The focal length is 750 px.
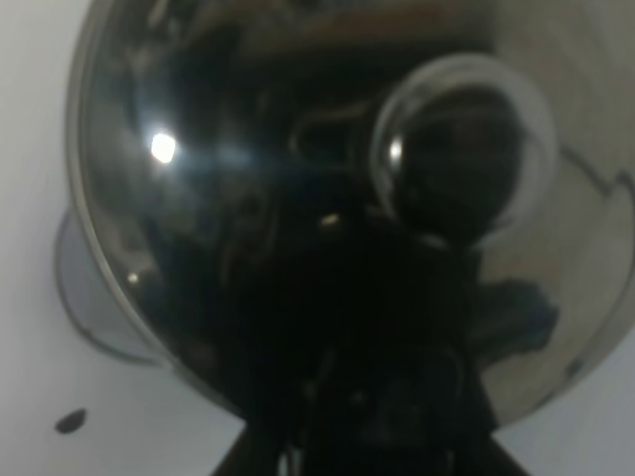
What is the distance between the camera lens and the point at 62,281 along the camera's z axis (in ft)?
0.724

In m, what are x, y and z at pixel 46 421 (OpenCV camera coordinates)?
(-0.087, 0.059, 0.243)

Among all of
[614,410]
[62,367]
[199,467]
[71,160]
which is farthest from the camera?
[614,410]

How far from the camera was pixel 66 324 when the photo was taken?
229 mm

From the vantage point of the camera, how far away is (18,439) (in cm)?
24.1

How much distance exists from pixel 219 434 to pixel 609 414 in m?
0.207

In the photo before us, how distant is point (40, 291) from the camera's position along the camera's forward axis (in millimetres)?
219

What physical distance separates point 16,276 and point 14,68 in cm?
6.0

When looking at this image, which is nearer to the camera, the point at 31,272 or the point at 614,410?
the point at 31,272

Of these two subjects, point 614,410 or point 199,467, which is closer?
point 199,467

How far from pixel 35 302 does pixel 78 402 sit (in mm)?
44

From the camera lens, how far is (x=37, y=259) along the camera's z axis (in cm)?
21.3

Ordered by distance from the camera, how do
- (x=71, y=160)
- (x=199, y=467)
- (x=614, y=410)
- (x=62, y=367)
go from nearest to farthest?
(x=71, y=160)
(x=62, y=367)
(x=199, y=467)
(x=614, y=410)

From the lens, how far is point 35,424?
24.2 centimetres

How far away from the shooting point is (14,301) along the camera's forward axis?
0.708ft

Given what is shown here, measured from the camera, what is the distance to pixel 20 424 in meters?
0.239

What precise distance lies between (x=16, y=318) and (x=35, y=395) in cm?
3.1

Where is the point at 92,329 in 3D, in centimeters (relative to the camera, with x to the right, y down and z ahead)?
(-7.0, 2.9, 23.5)

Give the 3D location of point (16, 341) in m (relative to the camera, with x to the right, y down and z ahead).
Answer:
(-0.089, 0.030, 0.223)

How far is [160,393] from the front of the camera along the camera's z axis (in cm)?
26.3

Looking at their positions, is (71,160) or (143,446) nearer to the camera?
(71,160)
